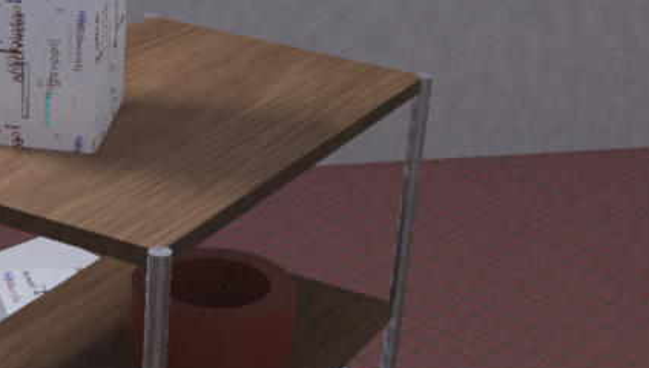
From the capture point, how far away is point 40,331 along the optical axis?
988 millimetres

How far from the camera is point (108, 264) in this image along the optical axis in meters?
1.095

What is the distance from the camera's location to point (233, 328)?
92.9 cm

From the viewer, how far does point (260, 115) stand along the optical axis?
2.979 ft

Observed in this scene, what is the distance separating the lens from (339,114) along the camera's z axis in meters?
0.924

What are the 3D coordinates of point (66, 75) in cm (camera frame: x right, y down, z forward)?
(-14.2, -5.9, 80.6)

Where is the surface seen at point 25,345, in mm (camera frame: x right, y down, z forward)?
(-199, 108, 969)

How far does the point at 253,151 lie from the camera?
851mm

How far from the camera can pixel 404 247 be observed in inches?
41.53

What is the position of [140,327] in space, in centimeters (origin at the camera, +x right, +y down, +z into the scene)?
(-12.0, 9.3, 95.1)

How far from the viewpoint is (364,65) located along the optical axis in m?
1.024

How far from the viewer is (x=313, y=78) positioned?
3.232 ft
